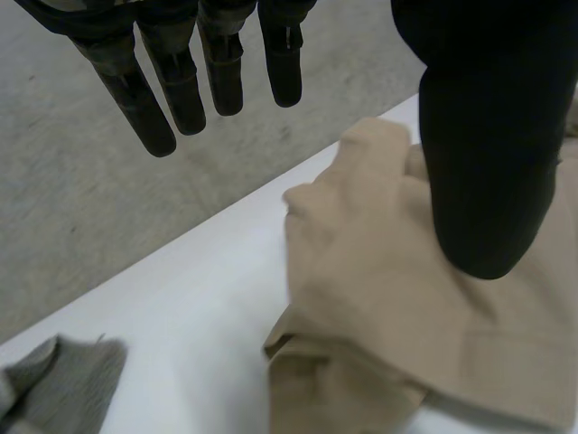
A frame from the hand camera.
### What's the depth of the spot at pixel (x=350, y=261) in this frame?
roughly 23 cm

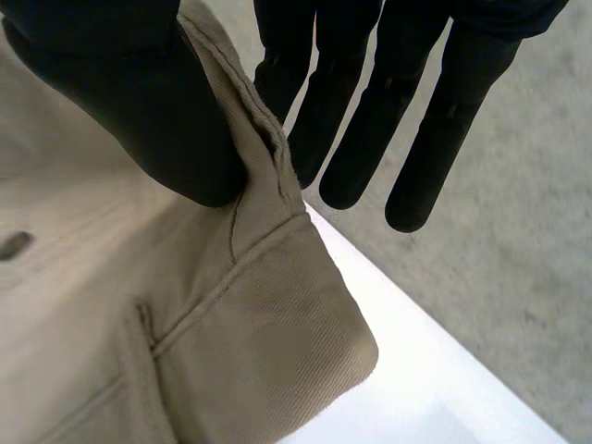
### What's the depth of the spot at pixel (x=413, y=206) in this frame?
roughly 12 cm

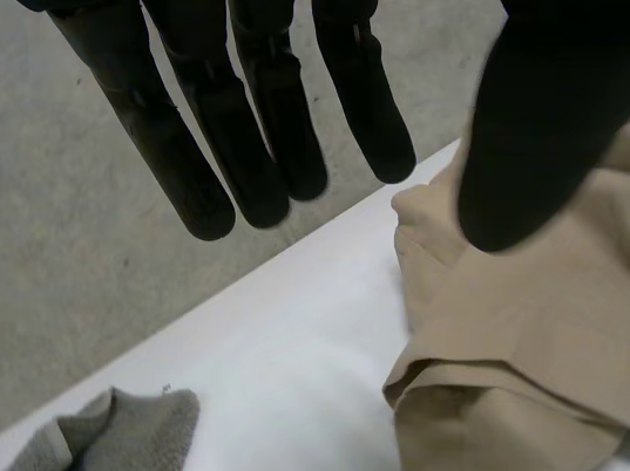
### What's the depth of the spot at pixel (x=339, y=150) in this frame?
roughly 69 cm

